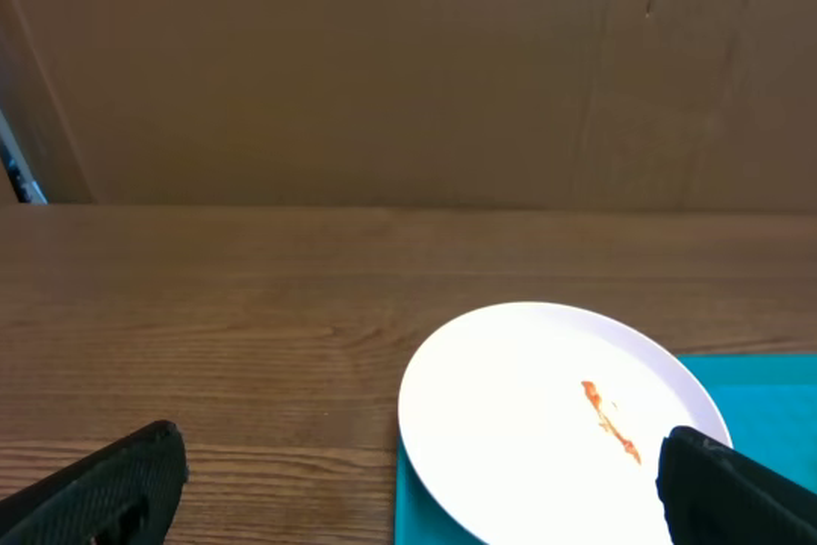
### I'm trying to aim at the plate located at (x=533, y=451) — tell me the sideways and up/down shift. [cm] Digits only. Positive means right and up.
6.5, -14.7

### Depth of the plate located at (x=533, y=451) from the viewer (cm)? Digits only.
28.6

